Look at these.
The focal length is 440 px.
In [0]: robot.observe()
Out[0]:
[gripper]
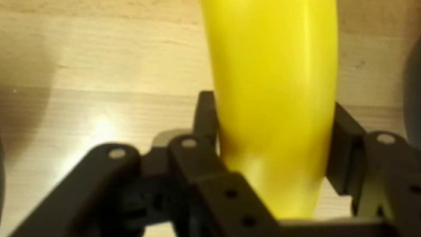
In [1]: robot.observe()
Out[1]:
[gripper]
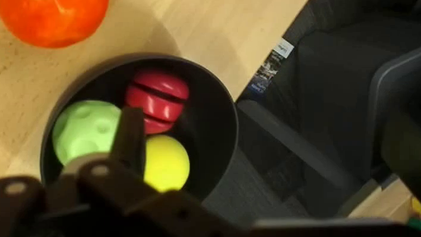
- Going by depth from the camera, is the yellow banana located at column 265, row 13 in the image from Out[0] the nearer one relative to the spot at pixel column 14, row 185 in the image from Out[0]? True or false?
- true
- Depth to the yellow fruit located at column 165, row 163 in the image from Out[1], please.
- The yellow fruit located at column 165, row 163 in the image from Out[1] sits about 15.8 inches away.
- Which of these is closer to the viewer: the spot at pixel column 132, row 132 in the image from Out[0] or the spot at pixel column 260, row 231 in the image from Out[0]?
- the spot at pixel column 260, row 231 in the image from Out[0]
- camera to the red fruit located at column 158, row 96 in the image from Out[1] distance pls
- The camera is 15.2 inches from the red fruit located at column 158, row 96 in the image from Out[1].
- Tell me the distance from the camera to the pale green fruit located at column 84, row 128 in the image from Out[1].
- Approximately 14.2 inches.
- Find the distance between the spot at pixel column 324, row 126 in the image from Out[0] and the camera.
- It's 5.5 inches away.
